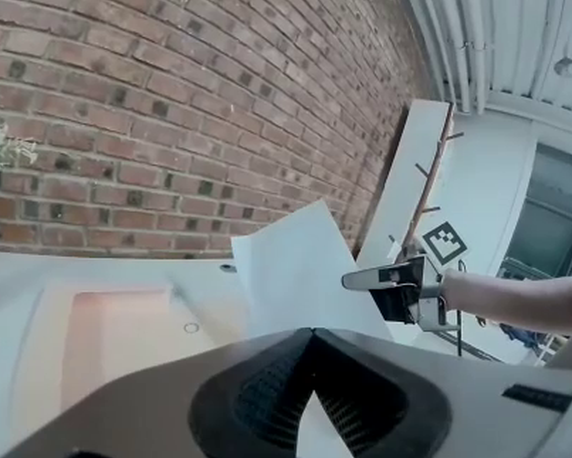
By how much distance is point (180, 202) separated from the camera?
1.977 feet

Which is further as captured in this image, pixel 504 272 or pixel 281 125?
pixel 504 272

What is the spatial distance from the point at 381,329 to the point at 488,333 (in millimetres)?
2542

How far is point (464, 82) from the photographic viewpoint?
52.95 inches

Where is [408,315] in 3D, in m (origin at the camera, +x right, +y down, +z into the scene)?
(0.184, 0.135, 0.282)

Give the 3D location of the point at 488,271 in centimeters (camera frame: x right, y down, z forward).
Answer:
(215.3, 47.7, 168.2)

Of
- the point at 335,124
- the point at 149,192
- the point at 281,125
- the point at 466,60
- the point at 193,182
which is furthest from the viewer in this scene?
the point at 466,60

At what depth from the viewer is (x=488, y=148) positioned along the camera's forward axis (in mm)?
1685

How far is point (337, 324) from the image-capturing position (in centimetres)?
31.0

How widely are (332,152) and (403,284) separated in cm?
82.1

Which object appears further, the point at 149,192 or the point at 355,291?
the point at 149,192

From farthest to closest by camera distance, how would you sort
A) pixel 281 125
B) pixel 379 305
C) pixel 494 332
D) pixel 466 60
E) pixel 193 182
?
pixel 494 332, pixel 466 60, pixel 281 125, pixel 193 182, pixel 379 305

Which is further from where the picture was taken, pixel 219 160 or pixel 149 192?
pixel 219 160

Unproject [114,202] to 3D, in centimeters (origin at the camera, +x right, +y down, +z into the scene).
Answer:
(-44.1, -6.6, 47.9)

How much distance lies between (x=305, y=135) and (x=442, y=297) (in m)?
0.753

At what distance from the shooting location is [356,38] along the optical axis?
76.3 cm

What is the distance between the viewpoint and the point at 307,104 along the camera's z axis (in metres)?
0.756

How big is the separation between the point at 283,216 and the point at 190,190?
40.1cm

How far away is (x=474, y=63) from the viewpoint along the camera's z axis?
1087 millimetres

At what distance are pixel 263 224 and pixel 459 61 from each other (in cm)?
205.8

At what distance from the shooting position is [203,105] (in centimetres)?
53.4

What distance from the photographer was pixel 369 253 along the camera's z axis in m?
1.360

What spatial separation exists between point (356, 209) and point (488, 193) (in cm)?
179.1
